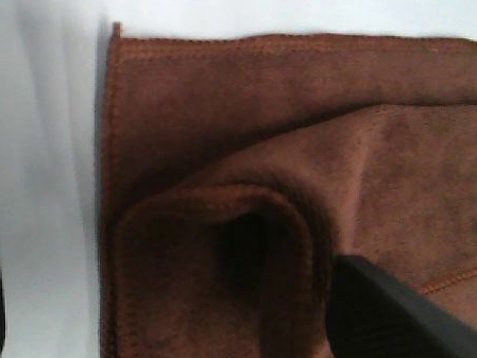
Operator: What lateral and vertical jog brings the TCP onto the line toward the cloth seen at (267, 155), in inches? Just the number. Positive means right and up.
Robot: [+1.1, +0.9]
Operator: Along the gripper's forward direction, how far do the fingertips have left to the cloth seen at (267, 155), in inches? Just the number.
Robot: 1.3
